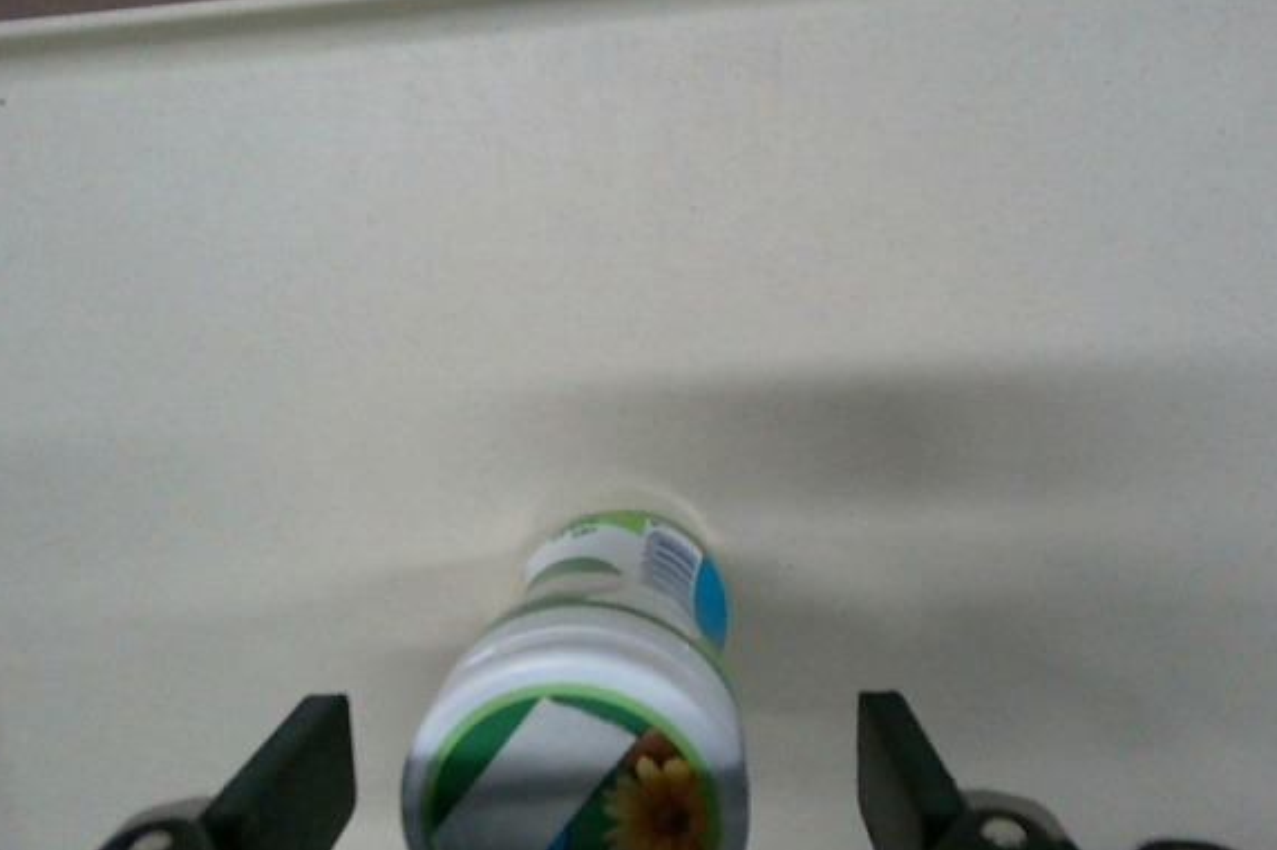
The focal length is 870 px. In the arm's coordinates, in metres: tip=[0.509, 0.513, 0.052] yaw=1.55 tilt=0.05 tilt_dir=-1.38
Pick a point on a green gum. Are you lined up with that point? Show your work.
Green gum: at (584, 772)
Going straight down, the gripper lands at: (609, 699)
Offset right in the picture: about 0.000 m
Offset up in the picture: about 0.001 m
Picture right, in the arm's axes = (cos(yaw), sin(yaw)) = (cos(1.55), sin(1.55)) = (0.021, 1.000)
Picture up, in the arm's axes = (-sin(yaw), cos(yaw)) = (-1.000, 0.021)
Move = offset right * picture right + offset up * picture up = 0.000 * (0.021, 1.000) + 0.001 * (-1.000, 0.021) = (-0.001, 0.000) m
Target = tip + move = (0.509, 0.513) + (-0.001, 0.000) = (0.508, 0.513) m
Distance to move = sqrt((-0.001)^2 + 0.000^2) = 0.001 m
Lined up (within 0.02 m)? 0.001 < 0.02, so yes
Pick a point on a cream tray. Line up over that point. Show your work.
Cream tray: at (835, 200)
Going straight down, the gripper lands at: (609, 699)
Offset right in the picture: about 0.048 m
Offset up in the picture: about 0.093 m
Picture right, in the arm's axes = (cos(yaw), sin(yaw)) = (cos(1.55), sin(1.55)) = (0.021, 1.000)
Picture up, in the arm's axes = (-sin(yaw), cos(yaw)) = (-1.000, 0.021)
Move = offset right * picture right + offset up * picture up = 0.048 * (0.021, 1.000) + 0.093 * (-1.000, 0.021) = (-0.092, 0.050) m
Target = tip + move = (0.509, 0.513) + (-0.092, 0.050) = (0.417, 0.563) m
Distance to move = sqrt((-0.092)^2 + 0.050^2) = 0.105 m
Lined up to begin with (within 0.02 m)? 0.105 >= 0.02, so no
